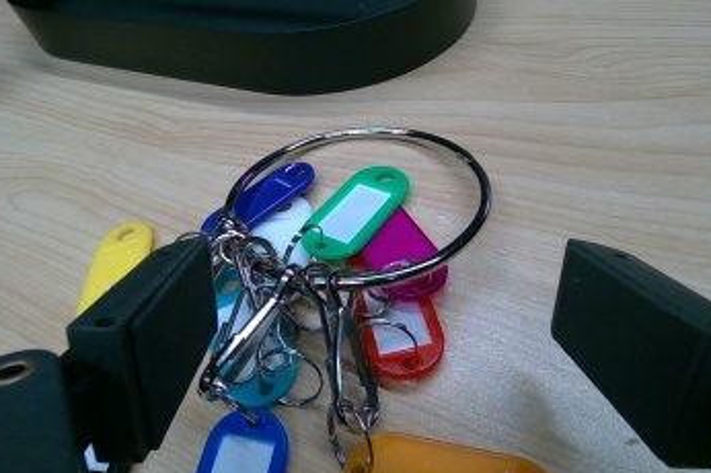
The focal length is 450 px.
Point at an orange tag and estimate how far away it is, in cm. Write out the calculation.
Position in the image: (422, 465)
Opposite edges: (348, 462), (531, 462)
Size in the image = 531 - 348 = 183 px
Physical size ≈ 4.1 cm
Depth = focal length · physical size / size in the image = 450 · 4.1 / 183 = 10.1 cm
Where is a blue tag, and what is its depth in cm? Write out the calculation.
Position in the image: (243, 463)
Opposite edges: (204, 451), (286, 451)
Size in the image = 286 - 204 = 82 px
Physical size ≈ 2.1 cm
Depth = focal length · physical size / size in the image = 450 · 2.1 / 82 = 11.5 cm
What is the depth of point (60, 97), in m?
0.237
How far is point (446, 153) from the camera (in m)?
0.167
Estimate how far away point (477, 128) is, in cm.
17.3
